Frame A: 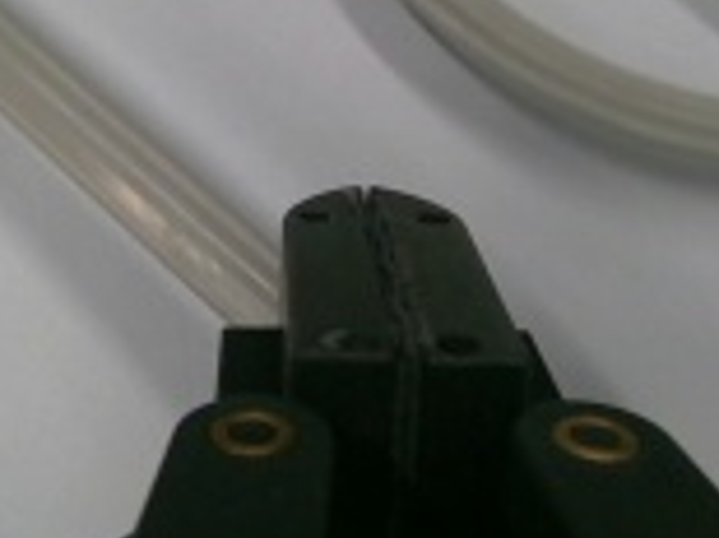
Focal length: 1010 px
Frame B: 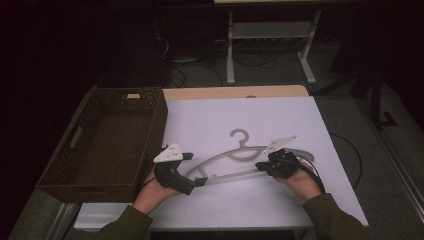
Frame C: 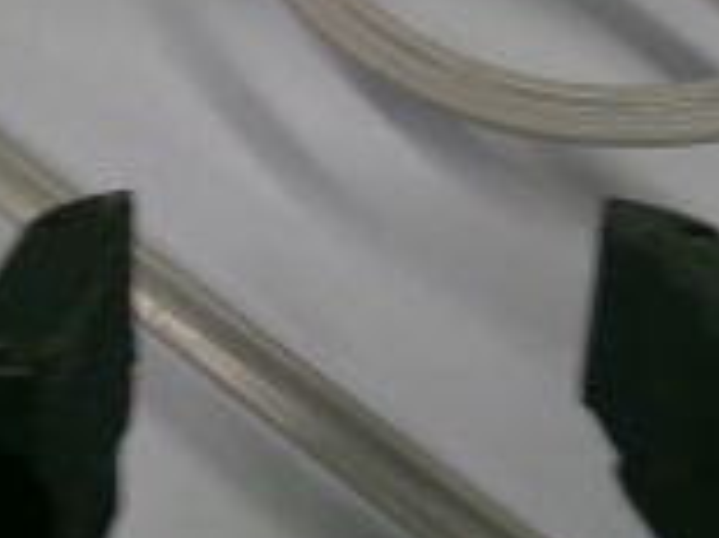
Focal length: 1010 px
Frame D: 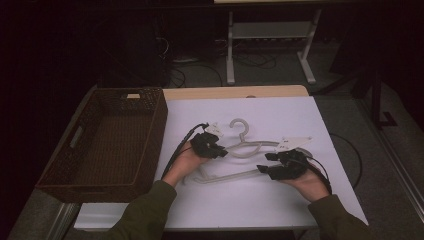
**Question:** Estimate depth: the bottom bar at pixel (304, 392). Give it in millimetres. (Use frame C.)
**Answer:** Approximately 170 mm.

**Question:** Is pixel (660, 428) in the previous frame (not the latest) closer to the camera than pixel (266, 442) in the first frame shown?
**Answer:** No.

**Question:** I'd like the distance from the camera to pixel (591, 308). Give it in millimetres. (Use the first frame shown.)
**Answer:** Approximately 150 mm.

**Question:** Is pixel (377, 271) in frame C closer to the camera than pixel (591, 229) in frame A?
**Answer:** No.

